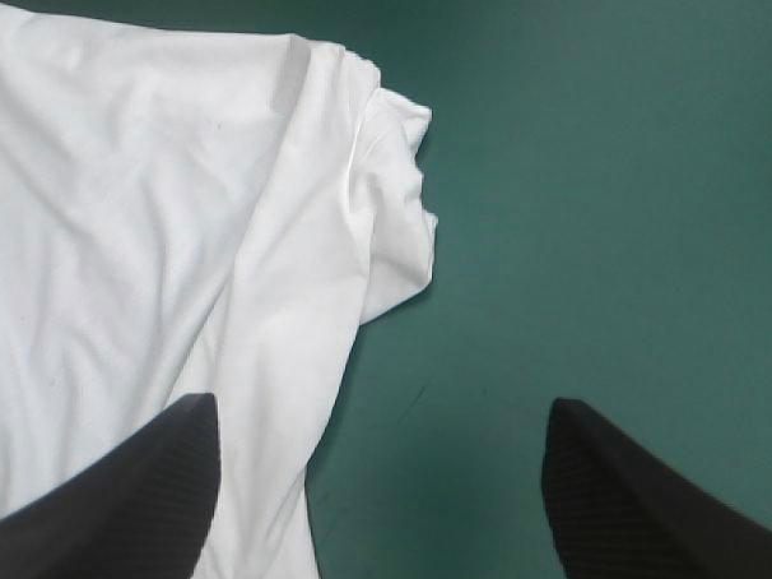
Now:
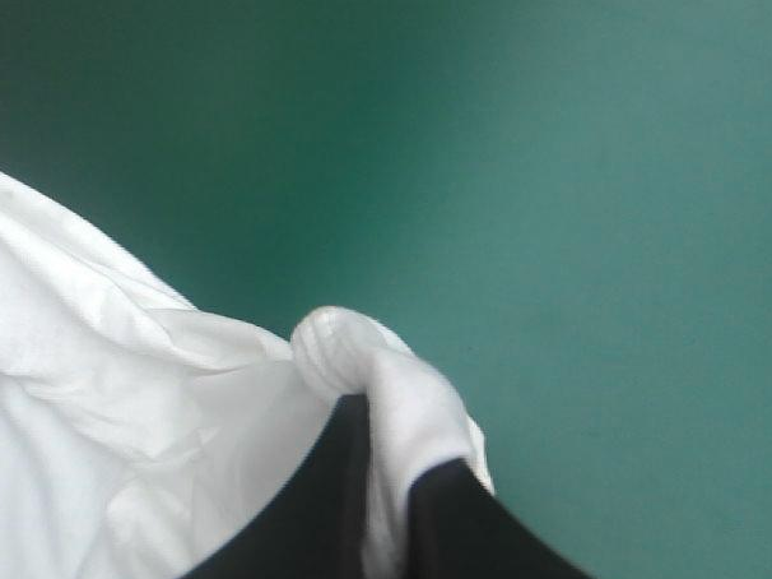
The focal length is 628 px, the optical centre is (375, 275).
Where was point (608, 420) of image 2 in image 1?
[513, 217]
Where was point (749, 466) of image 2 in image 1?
[620, 241]
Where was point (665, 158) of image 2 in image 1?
[562, 21]
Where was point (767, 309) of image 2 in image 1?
[638, 128]
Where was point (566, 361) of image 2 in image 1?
[482, 177]
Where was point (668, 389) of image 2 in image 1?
[559, 192]
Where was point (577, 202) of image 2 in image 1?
[492, 58]
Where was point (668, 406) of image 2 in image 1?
[559, 204]
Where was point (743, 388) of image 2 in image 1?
[617, 187]
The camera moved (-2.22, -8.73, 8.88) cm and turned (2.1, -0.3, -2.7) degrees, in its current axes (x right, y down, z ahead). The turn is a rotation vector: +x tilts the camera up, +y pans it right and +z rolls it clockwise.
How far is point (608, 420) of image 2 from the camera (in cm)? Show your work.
Match in image 1: (513, 217)
Lens distortion: small
Without the rotation = (513, 217) rotated by (-2.1, 0.3, 2.7) degrees = (518, 247)
Shift in y = 247 − 420 = -173 px
Pixels from centre = 247 − 275 = -28 px
Depth = (focal length × move down − pixels from centre × move ahead) / shift = (628 × (-8.73) − (-28) × 8.88) / (-173) = (-5482.44 − (-248.64)) / (-173) = -5233.8 / (-173) = 30.3 cm
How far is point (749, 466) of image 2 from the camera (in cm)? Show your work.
Match in image 1: (620, 241)
Lens distortion: small
Without the rotation = (620, 241) rotated by (-2.1, 0.3, 2.7) degrees = (624, 276)
Shift in y = 276 − 466 = -190 px
Pixels from centre = 276 − 275 = 1 px
Depth = (focal length × move down − pixels from centre × move ahead) / shift = (628 × (-8.73) − 1 × 8.88) / (-190) = (-5482.44 − 8.88) / (-190) = -5491.32 / (-190) = 28.9 cm
